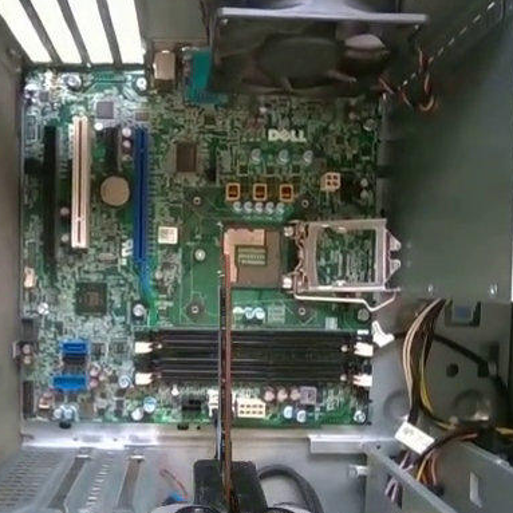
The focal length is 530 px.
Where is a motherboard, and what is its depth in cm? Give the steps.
Pixel: (156, 174)
Endpoints: (193, 424), (206, 53)
Size in pixels = √((206 − 193)² + (424 − 53)²) = 371 px
Real size ≈ 24.3 cm
Depth = focal length × real size / size in pixels = 530 × 24.3 / 371 = 34.7 cm
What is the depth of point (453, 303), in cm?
38.1
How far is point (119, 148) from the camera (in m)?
0.36
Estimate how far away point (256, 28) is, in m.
0.23
